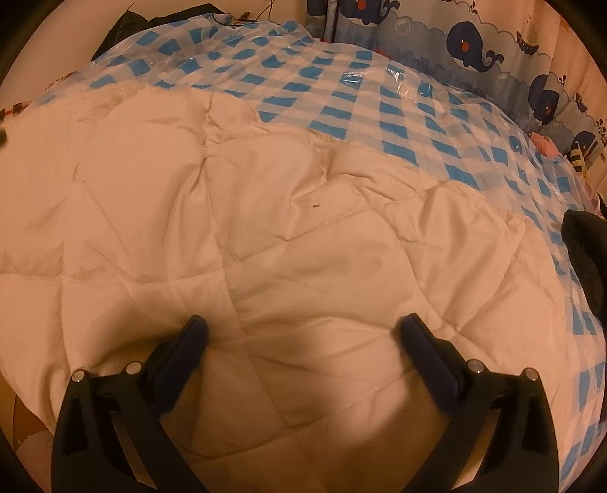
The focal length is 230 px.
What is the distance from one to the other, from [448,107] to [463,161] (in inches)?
11.65

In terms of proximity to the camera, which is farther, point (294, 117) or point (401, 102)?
point (401, 102)

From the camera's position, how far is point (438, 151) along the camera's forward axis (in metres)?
0.354

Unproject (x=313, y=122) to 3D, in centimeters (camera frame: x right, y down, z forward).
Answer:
(1.3, -20.8, 33.2)

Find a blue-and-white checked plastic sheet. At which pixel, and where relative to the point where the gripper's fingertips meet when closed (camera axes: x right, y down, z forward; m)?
(341, 99), offset (0.079, -0.376, 0.302)

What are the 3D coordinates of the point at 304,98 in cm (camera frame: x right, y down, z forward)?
(-0.1, -32.3, 41.0)

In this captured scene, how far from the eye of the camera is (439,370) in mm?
67

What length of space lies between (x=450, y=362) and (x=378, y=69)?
72.0 centimetres

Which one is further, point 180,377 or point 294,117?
point 294,117

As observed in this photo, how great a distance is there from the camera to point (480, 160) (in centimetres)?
33.6

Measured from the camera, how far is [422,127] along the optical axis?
41.1cm

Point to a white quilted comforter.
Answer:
[235,227]

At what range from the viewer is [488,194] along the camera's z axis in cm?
27.1

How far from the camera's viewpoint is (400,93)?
1.614 feet

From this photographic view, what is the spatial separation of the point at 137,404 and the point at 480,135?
714 millimetres

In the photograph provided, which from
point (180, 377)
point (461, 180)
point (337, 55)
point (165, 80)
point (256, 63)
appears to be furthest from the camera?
point (337, 55)

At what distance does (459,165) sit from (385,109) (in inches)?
8.66

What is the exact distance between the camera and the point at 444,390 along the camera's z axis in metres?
0.061

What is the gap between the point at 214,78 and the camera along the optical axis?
0.397 m

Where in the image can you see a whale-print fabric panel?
(493, 49)
